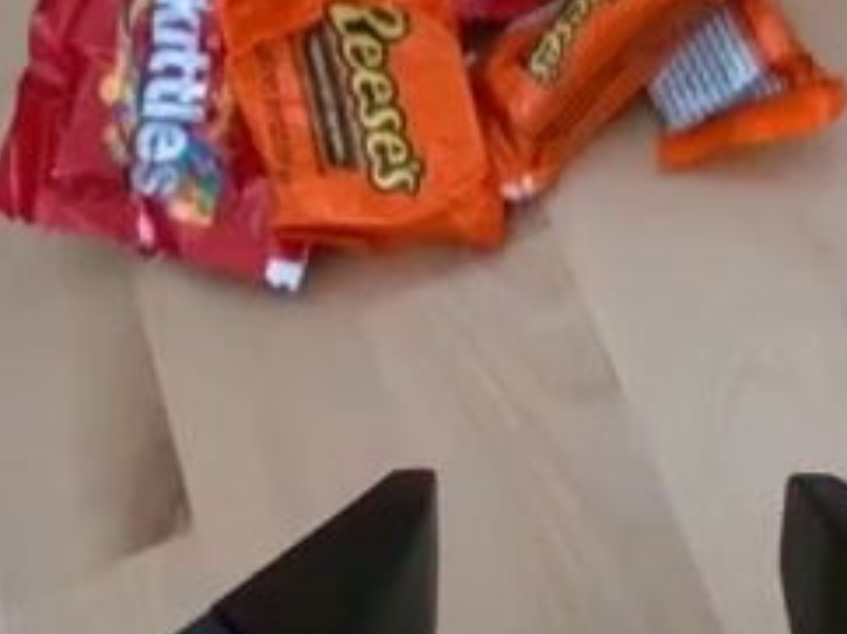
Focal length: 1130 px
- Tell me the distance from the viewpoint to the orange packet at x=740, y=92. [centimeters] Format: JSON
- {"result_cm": 23}
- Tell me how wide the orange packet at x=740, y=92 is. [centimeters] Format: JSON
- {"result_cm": 4}
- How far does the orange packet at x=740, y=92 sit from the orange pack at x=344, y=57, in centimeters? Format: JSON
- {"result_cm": 9}
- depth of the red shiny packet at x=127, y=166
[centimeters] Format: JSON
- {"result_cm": 25}
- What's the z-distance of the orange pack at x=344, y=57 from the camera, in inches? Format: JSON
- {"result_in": 10}
